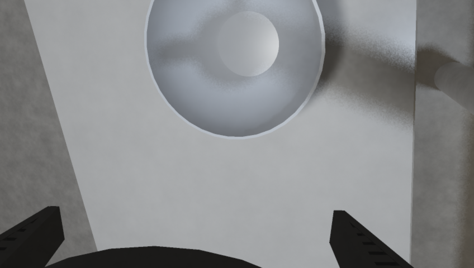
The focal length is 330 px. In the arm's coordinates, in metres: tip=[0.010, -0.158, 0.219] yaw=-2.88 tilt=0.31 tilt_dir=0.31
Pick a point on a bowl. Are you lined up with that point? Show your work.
Bowl: pixel (235, 61)
Where the gripper would land: (296, 85)
Gap right in the picture ≈ -0.081 m
Gap up in the picture ≈ 0.019 m
Picture right, in the arm's axes = (cos(yaw), sin(yaw)) = (cos(-2.88), sin(-2.88)) = (-0.966, -0.259)
Picture up, in the arm's axes = (-sin(yaw), cos(yaw)) = (0.259, -0.966)
Move = gap right * picture right + gap up * picture up = -0.081 * (-0.966, -0.259) + 0.019 * (0.259, -0.966) = (0.083, 0.003) m
Target = tip + move = (0.010, -0.158) + (0.083, 0.003) = (0.093, -0.155) m
Distance to move = sqrt(0.083^2 + 0.003^2) = 0.083 m
Lined up (within 0.02 m)? 0.083 >= 0.02, so no
